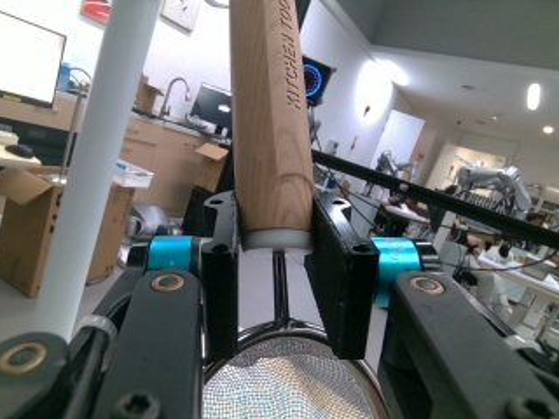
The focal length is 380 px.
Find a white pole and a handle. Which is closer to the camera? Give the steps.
White pole: pixel (128, 34), depth ≈ 15.5 cm
Handle: pixel (275, 185), depth ≈ 10.7 cm
Comparison: 10.7 < 15.5
Closer to the camera: handle
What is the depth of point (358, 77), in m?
5.486
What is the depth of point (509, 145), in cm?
492.5
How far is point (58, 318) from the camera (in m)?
0.180
